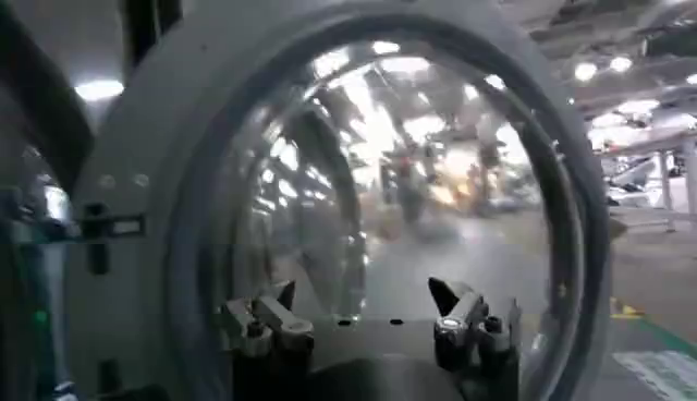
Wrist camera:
* **est. distance the point at x=97, y=45 to the point at x=105, y=56 (cm):** 0.9
* **depth at the point at x=109, y=36 (cm):** 29.7
* **the point at x=105, y=56 z-depth (cm):** 29.0
* **range to the point at x=97, y=45 (cm):** 28.3
* **distance camera to the point at x=90, y=34 (cm):** 27.9
* **the point at x=64, y=36 observed depth (cm):** 25.7
* **spatial distance the point at x=90, y=34 to the point at x=109, y=36 (cm):** 1.9
